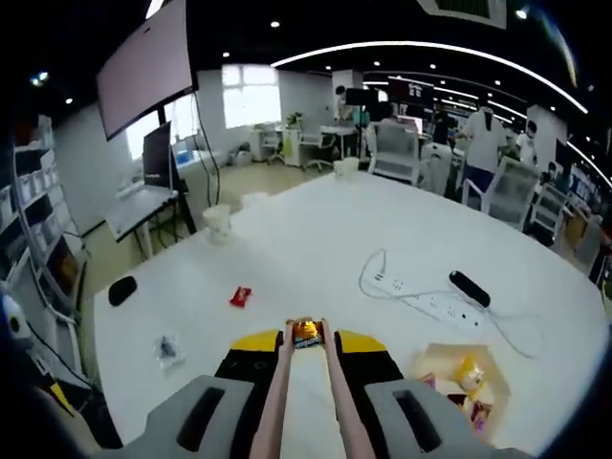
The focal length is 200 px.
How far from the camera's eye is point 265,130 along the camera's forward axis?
13.020 ft

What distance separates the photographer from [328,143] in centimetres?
335.9

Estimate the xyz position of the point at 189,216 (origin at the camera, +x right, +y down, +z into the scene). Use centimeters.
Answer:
(-51.9, -8.6, 77.0)

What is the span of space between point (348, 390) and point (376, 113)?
406.3cm

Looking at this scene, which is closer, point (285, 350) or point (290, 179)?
point (285, 350)

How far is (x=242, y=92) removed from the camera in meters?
3.918

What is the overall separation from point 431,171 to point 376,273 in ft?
7.283

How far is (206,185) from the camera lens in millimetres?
2261

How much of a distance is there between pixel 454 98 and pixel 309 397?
651.8 centimetres

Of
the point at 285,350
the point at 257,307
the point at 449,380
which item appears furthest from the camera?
the point at 257,307

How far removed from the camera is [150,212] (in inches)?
18.99

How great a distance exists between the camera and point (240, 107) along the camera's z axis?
4.085 metres

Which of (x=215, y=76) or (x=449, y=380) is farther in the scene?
(x=215, y=76)

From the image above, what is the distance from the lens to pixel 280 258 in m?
0.450

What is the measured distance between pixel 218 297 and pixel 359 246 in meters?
0.335

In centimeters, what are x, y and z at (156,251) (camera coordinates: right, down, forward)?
(-162.2, 16.6, 170.1)

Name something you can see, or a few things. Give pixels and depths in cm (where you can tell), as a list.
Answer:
- wall screen (143, 72)
- monitor (156, 151): 53.3 cm
- power strip (442, 308): 30.5 cm
- orange snack packet (306, 332): 11.5 cm
- large white tabletop (316, 239): 50.7 cm

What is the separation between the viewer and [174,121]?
10.209 ft
